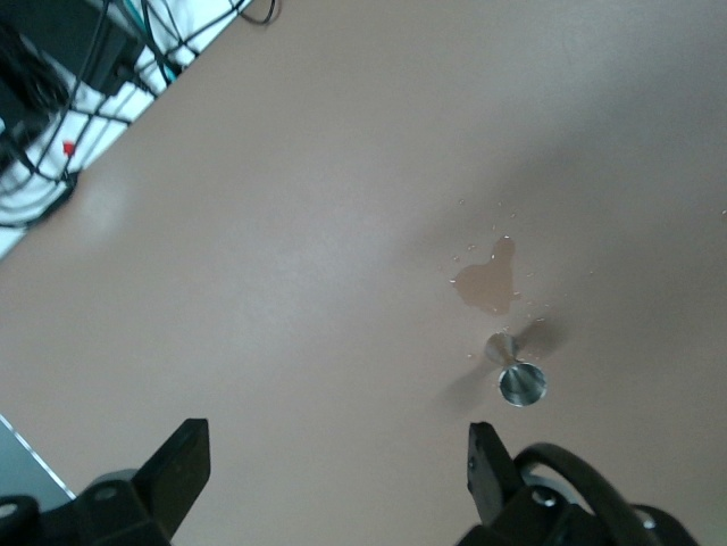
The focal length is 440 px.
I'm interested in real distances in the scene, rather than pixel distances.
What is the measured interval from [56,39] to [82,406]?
506 millimetres

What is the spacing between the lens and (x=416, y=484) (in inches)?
24.19

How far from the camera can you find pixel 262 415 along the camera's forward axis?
2.050ft

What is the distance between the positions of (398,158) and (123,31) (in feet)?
1.227

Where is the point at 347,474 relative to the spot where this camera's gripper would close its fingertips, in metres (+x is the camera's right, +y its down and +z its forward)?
(-0.018, 0.218, 0.461)

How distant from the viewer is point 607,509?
100 mm

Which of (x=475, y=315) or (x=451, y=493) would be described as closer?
(x=475, y=315)

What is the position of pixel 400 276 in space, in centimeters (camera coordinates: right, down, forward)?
(4.3, -0.1, 56.8)

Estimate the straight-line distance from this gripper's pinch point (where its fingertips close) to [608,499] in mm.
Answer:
92

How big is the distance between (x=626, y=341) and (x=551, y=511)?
0.531 meters

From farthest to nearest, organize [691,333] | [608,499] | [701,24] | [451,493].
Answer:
[451,493]
[691,333]
[701,24]
[608,499]

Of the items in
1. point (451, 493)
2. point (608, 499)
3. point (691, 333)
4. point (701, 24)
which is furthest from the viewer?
point (451, 493)

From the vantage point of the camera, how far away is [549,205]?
53.2cm

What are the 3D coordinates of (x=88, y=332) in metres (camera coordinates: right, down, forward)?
(-0.407, 0.080, 0.636)

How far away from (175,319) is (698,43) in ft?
2.370

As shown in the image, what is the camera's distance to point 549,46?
1.649ft

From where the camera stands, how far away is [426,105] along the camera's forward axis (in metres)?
0.529

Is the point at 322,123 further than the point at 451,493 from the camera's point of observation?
No

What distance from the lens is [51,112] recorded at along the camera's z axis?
22.13 inches

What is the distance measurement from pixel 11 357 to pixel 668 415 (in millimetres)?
929

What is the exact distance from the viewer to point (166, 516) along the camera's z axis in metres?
0.121

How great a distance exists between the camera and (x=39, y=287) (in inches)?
24.94

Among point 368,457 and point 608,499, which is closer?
point 608,499

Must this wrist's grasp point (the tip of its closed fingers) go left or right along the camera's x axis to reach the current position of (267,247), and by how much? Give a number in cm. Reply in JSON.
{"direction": "left", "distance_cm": 12.1}

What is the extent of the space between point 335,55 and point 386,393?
0.436 meters

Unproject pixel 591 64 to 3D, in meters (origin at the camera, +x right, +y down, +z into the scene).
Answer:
(0.257, -0.245, 0.501)

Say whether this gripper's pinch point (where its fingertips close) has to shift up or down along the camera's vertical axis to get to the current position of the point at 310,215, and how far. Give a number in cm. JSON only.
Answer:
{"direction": "up", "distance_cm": 14.2}
